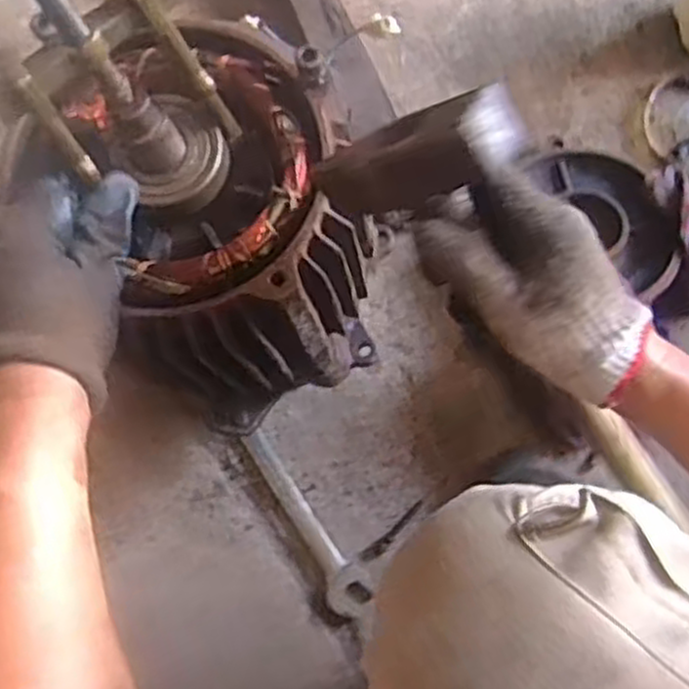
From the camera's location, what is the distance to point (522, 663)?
0.237 meters

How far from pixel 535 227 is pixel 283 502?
42.8 centimetres

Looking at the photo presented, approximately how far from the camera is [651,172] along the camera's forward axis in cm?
72.4

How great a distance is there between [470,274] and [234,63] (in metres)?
0.218

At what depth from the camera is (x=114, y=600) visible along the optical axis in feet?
2.266

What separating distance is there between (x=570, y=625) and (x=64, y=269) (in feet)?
0.950

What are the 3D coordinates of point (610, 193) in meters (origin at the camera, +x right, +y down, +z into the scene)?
(0.260, -0.146, 0.723)

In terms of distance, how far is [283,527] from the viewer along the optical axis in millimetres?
709

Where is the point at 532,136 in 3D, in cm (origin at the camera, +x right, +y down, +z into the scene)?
(19.8, -21.6, 78.4)

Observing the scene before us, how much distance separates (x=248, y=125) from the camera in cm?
48.3

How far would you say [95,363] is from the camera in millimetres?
397

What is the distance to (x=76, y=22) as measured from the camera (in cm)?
35.2

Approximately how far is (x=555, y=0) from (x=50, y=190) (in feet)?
2.076

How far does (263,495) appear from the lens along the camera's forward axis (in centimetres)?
71.7

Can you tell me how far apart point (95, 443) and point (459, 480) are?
33.0 centimetres

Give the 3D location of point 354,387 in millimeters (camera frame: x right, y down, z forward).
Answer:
(14, 41, 730)

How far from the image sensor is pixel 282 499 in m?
0.712

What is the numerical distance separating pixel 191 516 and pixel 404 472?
0.635 feet
